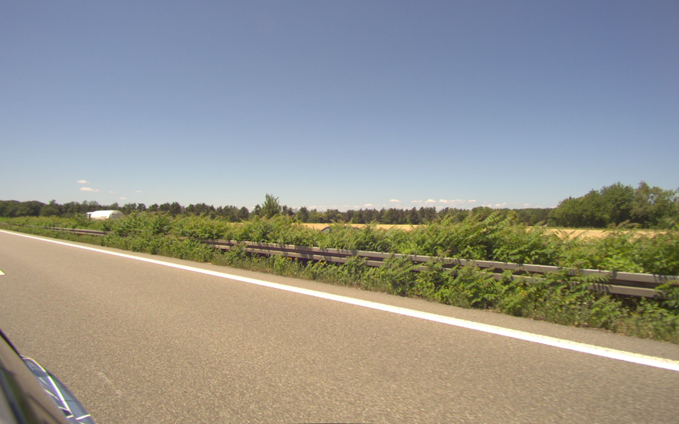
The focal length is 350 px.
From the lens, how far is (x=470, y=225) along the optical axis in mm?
7077

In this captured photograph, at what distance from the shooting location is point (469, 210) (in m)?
6.76

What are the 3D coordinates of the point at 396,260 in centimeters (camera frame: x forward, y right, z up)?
(690, 122, -94)

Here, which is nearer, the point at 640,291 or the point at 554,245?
the point at 640,291

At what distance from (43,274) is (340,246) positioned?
7.80 meters

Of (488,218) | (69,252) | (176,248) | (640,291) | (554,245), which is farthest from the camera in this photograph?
(69,252)

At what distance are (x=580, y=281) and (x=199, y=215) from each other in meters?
13.5

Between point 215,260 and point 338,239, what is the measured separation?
5.02m

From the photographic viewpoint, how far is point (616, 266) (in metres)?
4.83

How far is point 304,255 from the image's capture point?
8823 millimetres

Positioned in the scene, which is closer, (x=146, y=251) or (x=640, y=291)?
(x=640, y=291)

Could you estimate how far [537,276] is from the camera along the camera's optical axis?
5.39m

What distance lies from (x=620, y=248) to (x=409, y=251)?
3363 millimetres

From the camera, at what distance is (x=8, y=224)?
4551 cm

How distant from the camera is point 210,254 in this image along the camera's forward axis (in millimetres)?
11411

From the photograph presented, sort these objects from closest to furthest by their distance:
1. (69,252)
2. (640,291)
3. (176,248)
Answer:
(640,291)
(176,248)
(69,252)

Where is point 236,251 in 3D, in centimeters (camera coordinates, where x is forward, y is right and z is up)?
(1014, -281, -113)

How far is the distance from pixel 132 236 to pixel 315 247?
39.1 feet

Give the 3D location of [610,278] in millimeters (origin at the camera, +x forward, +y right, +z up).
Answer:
(4846, 3802, -904)

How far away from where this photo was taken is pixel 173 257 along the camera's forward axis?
12.6 m

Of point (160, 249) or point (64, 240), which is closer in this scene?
point (160, 249)

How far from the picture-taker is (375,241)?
8017 millimetres

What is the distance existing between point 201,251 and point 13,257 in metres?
8.14
